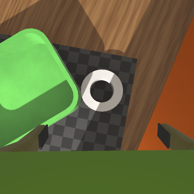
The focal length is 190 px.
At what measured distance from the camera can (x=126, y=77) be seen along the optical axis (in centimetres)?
26.9

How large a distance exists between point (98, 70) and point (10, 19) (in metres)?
0.155

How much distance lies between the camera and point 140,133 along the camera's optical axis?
267mm

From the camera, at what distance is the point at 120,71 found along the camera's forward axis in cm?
26.9

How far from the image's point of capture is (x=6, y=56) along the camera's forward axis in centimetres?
25.6

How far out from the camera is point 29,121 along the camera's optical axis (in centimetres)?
26.5

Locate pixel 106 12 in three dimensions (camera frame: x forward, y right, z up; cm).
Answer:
(27.4, 1.4, 12.5)

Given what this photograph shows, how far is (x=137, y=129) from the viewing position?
0.268 meters

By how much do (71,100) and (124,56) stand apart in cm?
10.0

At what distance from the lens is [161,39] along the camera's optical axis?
0.892 ft

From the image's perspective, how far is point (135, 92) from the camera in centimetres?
27.0

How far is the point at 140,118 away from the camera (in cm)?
26.8

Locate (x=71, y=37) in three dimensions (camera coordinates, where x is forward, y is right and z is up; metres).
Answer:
(0.274, -0.036, 0.087)

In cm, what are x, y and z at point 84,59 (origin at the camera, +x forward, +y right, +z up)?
(27.0, -1.8, 5.4)
